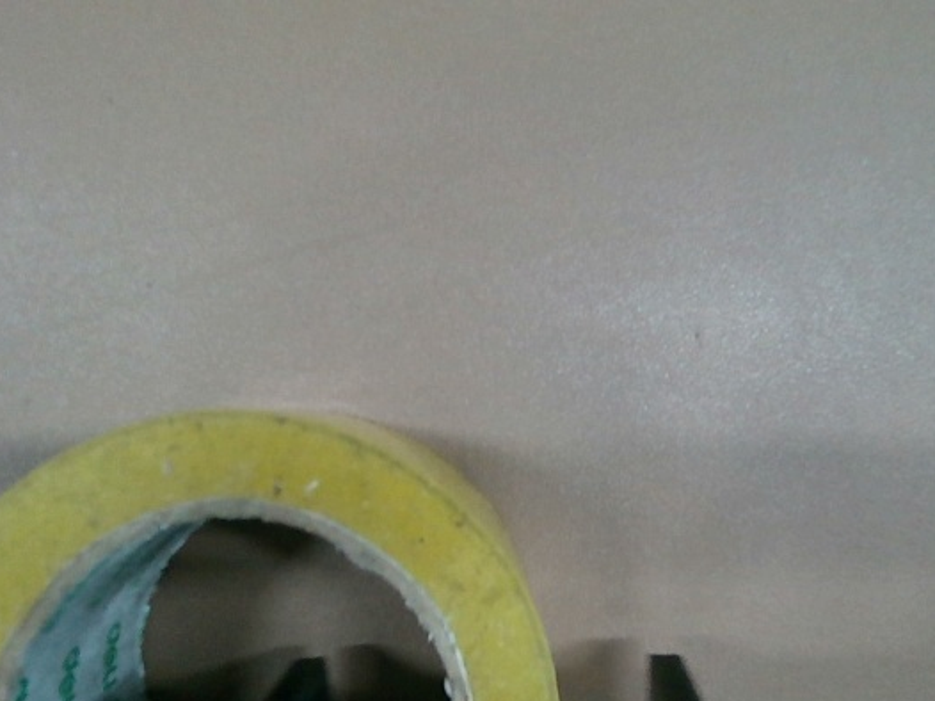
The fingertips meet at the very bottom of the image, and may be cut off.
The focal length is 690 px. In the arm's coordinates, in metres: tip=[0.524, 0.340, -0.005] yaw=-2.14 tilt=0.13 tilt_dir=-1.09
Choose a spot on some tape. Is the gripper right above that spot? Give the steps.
Tape: pixel (64, 559)
Where the gripper would land: (488, 680)
Gap right in the picture ≈ -0.063 m
Gap up in the picture ≈ 0.041 m
Picture right, in the arm's axes = (cos(yaw), sin(yaw)) = (cos(-2.14), sin(-2.14)) = (-0.539, -0.842)
Picture up, in the arm's axes = (-sin(yaw), cos(yaw)) = (0.842, -0.539)
Move = gap right · picture right + gap up · picture up = -0.063 · (-0.539, -0.842) + 0.041 · (0.842, -0.539) = (0.068, 0.031) m
Target = tip + move = (0.524, 0.340) + (0.068, 0.031) = (0.592, 0.371) m
Length of the move = √(0.068² + 0.031²) = 0.075 m
Lined up (within 0.02 m)? 0.075 ≥ 0.02, so no
